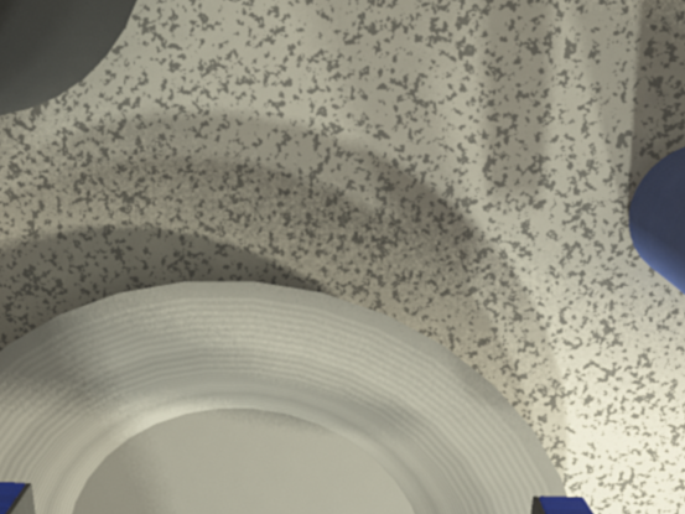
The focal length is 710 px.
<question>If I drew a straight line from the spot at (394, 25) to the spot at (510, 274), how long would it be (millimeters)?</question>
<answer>Approx. 59 mm</answer>
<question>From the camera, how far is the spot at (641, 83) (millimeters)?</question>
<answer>Approx. 147 mm</answer>
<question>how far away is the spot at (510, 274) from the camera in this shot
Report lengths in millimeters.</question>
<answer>Approx. 160 mm</answer>
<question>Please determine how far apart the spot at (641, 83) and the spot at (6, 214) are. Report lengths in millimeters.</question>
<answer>Approx. 139 mm</answer>
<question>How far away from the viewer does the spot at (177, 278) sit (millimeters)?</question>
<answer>Approx. 161 mm</answer>
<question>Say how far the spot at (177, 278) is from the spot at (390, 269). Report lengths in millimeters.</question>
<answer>Approx. 48 mm</answer>
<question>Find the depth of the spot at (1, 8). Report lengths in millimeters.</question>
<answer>Approx. 91 mm</answer>
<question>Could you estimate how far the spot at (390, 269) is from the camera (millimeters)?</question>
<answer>Approx. 160 mm</answer>
